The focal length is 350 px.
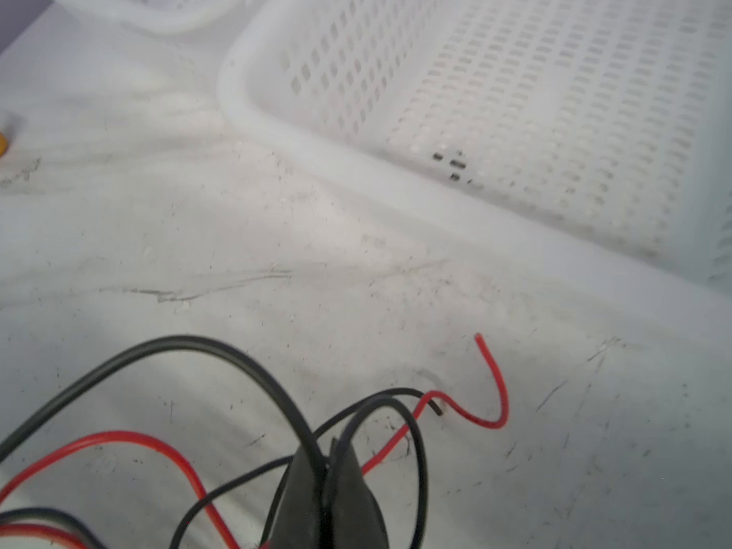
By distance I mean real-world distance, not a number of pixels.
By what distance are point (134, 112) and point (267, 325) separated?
0.784 feet

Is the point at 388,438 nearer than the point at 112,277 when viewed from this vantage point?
Yes

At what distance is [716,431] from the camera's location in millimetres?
186

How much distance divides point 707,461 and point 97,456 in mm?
310

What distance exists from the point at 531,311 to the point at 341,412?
11.8 centimetres

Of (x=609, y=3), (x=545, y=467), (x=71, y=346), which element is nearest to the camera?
(x=545, y=467)

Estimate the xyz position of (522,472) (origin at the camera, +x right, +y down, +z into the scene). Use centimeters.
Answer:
(7.3, 8.8, 18.2)

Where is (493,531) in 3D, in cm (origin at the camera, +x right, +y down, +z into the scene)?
(5.7, 11.0, 17.4)

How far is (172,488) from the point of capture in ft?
0.598

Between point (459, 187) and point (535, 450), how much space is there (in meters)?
0.143

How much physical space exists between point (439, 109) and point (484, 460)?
211 millimetres

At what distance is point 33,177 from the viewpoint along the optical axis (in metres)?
0.271

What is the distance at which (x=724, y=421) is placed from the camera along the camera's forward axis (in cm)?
18.8

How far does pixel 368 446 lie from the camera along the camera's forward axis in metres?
0.188

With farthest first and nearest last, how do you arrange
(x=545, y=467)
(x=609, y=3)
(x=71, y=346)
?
1. (x=609, y=3)
2. (x=71, y=346)
3. (x=545, y=467)

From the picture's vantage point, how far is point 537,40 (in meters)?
0.274

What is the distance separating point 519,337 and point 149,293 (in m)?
0.234

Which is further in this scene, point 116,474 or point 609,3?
point 609,3

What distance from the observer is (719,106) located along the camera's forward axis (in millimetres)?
240

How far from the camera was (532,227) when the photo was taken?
111 mm

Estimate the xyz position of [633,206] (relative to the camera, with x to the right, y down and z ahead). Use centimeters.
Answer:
(15.1, -3.7, 22.1)

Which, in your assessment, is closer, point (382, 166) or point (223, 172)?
point (382, 166)

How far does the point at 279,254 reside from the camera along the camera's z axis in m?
0.230
